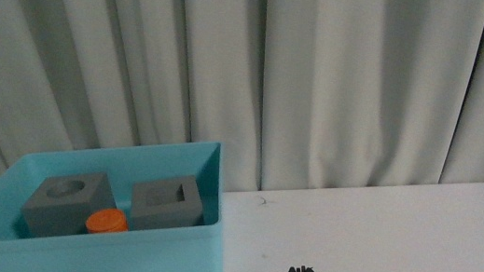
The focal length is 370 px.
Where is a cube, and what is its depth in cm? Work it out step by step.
Location: (57, 210)
Endpoints: (21, 210), (114, 200)
Span in pixels = sqrt((114 - 21)**2 + (210 - 200)**2) = 94 px
Physical span ~ 12.2 cm
Depth = focal length * physical span / span in pixels = 370 * 12.2 / 94 = 48.0 cm
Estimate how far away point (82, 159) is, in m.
0.584
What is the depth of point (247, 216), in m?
0.591
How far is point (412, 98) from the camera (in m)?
0.564
